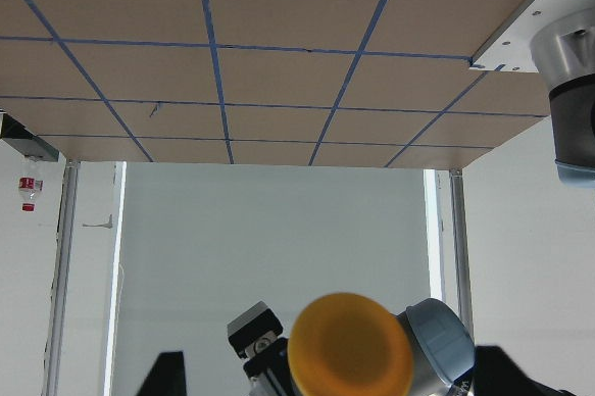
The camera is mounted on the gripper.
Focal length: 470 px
Question: Distance the end effector must still advance to draw even with the cap at (351, 357)? Reply in plain English.
Answer: That'd be 1.8 centimetres.

Question: Give the lateral move that would center the gripper on the cap at (351, 357). Reply in plain English.
Answer: For the cap at (351, 357): 1.1 centimetres to the right.

